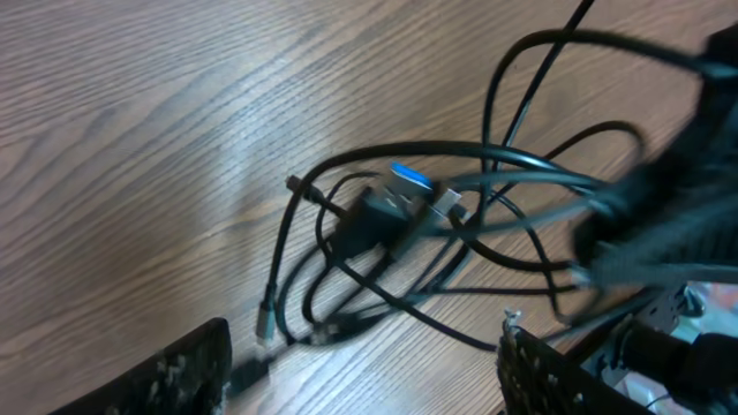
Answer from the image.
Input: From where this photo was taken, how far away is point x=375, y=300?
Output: approximately 388 millimetres
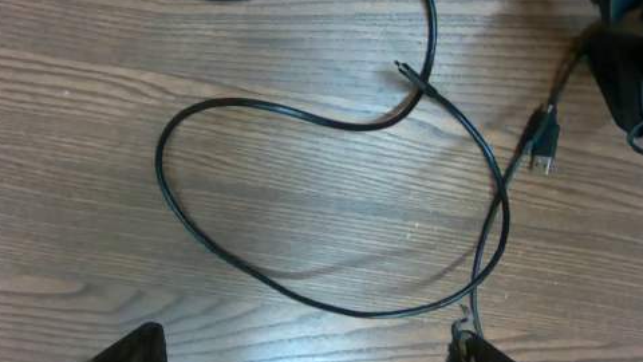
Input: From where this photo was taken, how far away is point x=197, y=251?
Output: approximately 328 millimetres
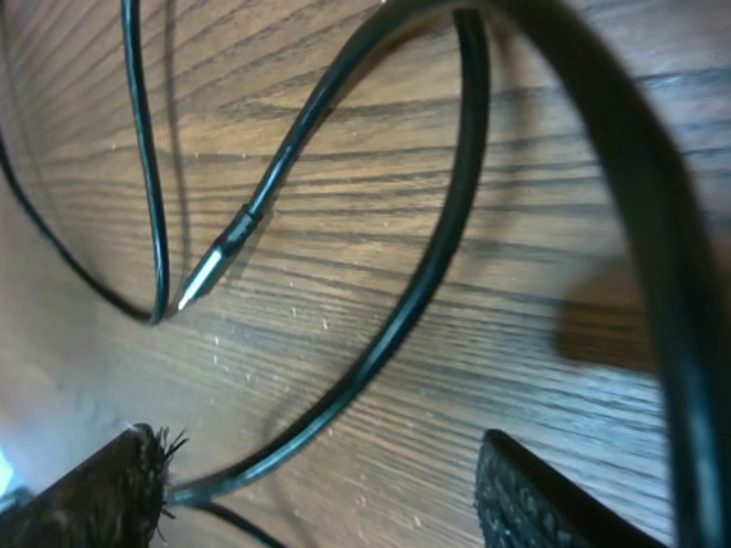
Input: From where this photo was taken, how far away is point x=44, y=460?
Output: approximately 502 millimetres
